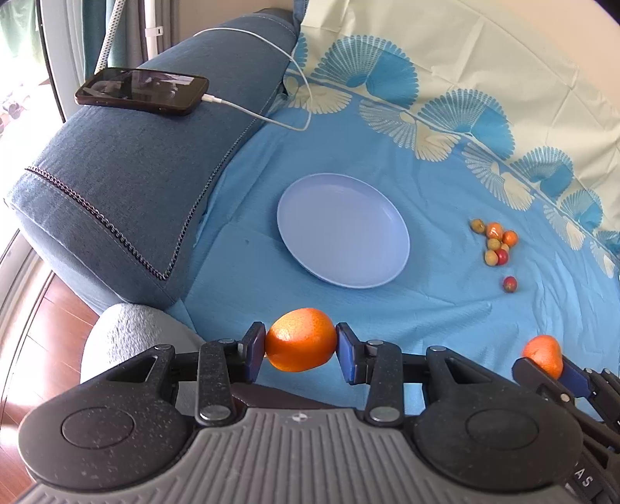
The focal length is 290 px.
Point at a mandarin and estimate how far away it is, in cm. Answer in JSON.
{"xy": [300, 339], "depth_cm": 12.7}
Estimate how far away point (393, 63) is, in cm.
52.2
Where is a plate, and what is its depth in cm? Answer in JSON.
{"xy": [343, 230], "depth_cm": 40.1}
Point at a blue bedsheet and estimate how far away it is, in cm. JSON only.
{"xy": [407, 326], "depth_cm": 33.3}
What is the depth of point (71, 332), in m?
0.632
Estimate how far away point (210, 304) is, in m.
0.312
